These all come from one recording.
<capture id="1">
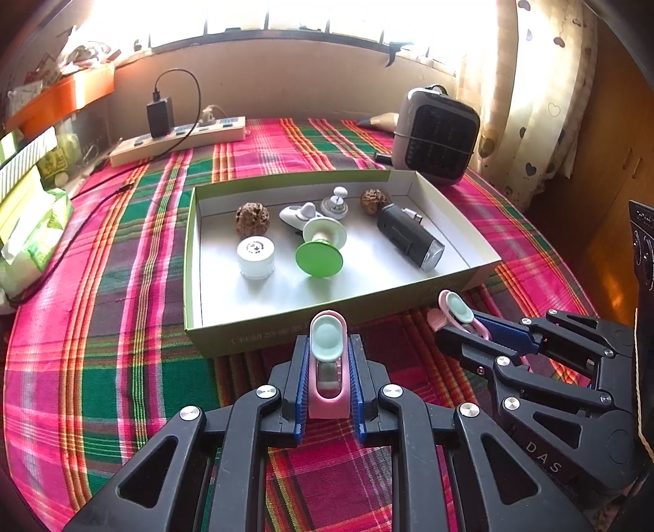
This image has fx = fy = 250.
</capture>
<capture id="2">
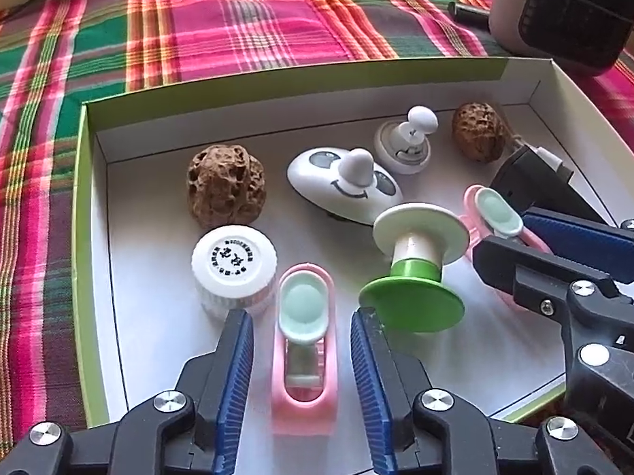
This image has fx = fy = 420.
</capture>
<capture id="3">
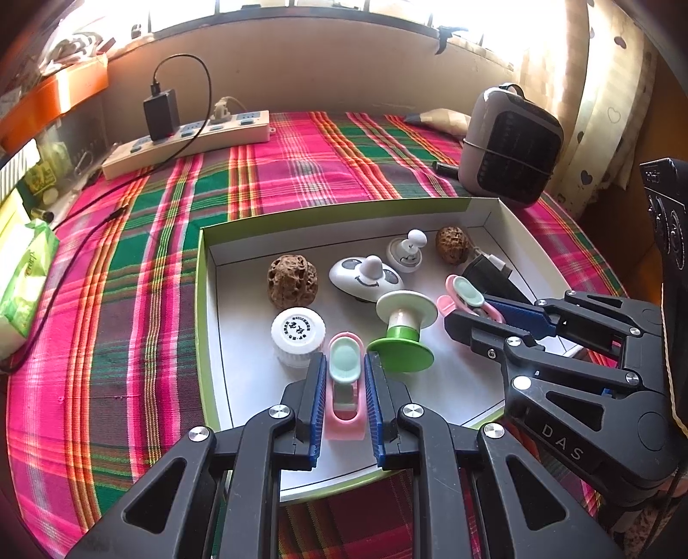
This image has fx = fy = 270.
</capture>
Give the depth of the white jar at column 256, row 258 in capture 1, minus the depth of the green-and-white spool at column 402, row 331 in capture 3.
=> 1.6 inches.
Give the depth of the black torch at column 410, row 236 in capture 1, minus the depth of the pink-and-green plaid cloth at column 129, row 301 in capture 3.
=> 2.2 inches.
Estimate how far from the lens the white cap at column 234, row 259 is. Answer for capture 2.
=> Roughly 5.0 inches.
